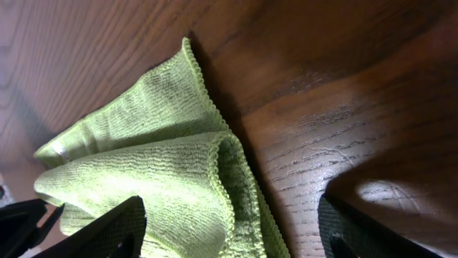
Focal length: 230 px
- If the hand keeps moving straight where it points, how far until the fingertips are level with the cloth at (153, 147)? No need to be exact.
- 4 centimetres.
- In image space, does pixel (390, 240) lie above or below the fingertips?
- Below.
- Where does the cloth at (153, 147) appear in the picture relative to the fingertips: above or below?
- Above.
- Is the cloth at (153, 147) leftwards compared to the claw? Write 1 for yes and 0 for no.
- 1
